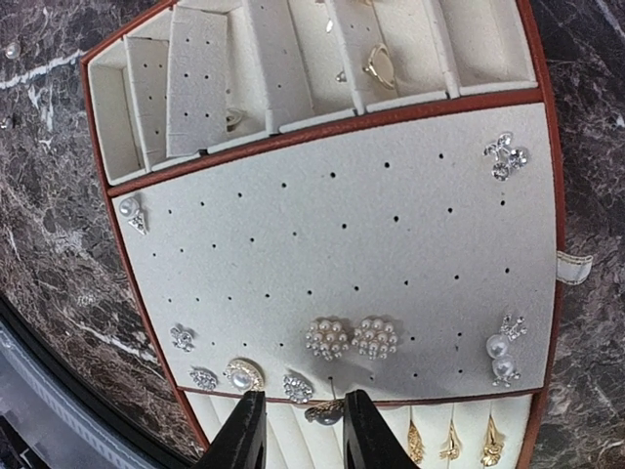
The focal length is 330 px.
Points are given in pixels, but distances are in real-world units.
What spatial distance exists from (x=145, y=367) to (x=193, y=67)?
0.550ft

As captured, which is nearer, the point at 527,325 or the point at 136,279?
the point at 527,325

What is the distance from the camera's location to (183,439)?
190 mm

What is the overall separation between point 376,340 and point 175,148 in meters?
0.084

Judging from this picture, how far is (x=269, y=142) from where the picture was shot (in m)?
0.091

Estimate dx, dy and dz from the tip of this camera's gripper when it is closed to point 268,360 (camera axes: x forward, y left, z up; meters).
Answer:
(0.019, 0.013, 0.008)

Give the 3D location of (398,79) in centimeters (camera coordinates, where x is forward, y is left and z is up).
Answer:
(9.1, -2.9, 4.7)

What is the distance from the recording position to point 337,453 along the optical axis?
0.118m

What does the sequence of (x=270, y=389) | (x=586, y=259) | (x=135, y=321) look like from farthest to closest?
(x=135, y=321), (x=270, y=389), (x=586, y=259)

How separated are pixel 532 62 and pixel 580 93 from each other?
34 mm

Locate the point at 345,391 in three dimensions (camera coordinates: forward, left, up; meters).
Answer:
(0.106, -0.014, -0.054)

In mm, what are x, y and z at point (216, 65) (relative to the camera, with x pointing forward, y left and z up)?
(100, 29, 57)

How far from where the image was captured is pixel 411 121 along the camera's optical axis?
0.257 feet

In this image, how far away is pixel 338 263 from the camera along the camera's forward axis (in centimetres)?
9.4

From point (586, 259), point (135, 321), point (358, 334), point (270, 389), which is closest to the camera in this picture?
point (586, 259)

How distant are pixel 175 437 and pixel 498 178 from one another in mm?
239

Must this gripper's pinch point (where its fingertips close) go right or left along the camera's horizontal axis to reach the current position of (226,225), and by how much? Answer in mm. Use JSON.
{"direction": "left", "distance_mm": 24}

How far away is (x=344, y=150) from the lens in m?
0.085

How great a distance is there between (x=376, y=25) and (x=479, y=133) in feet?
0.151

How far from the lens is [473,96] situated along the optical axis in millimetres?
72

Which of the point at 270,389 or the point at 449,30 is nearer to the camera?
the point at 449,30

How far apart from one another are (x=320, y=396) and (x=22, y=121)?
0.241 m

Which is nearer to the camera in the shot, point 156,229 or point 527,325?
point 527,325

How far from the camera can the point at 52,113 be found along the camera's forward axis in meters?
0.148

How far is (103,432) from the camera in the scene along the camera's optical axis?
23.2 centimetres

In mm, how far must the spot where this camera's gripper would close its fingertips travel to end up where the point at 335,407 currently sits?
14

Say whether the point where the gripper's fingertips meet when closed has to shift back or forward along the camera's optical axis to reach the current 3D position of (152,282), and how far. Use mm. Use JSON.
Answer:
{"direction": "forward", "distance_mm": 27}
